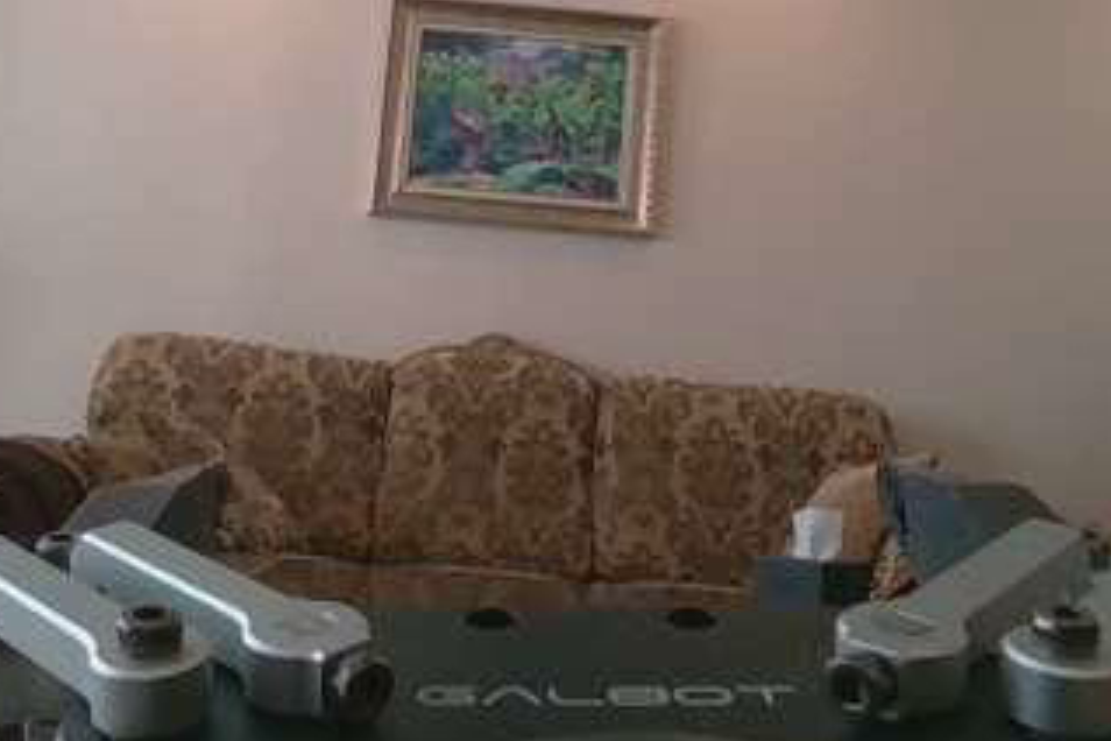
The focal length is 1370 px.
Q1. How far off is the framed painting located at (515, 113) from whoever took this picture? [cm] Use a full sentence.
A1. The z-distance from the camera to the framed painting located at (515, 113) is 388.8 centimetres.

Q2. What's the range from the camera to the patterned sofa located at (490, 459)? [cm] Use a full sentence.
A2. The patterned sofa located at (490, 459) appears at a camera distance of 338.7 centimetres.

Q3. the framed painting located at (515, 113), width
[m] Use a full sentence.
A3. The framed painting located at (515, 113) has a width of 0.779 metres.

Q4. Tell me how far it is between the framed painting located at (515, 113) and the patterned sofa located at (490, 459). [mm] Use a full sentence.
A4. In the real scene, the framed painting located at (515, 113) and the patterned sofa located at (490, 459) are separated by 1013 millimetres, point to point.

